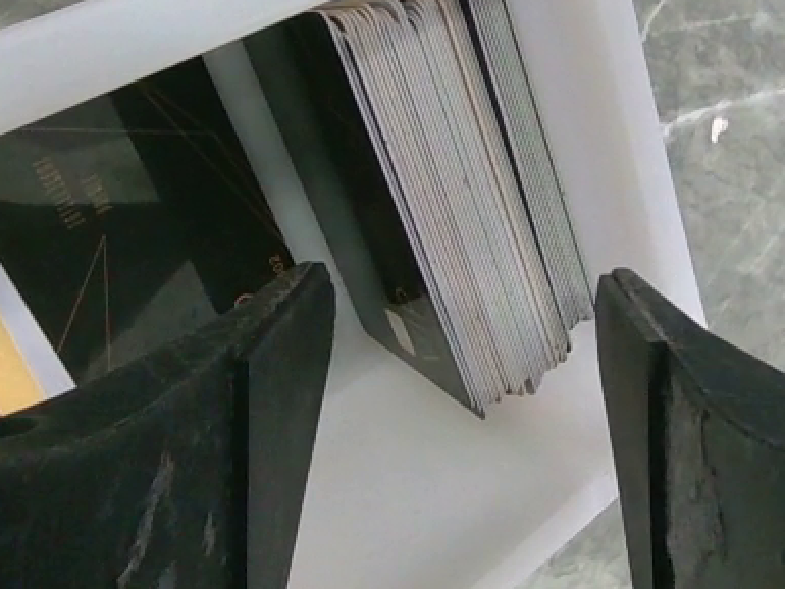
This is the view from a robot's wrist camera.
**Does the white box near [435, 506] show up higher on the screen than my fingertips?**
No.

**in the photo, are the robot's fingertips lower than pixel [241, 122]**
Yes.

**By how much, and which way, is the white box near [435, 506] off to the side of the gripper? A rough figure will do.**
8 mm left, approximately.

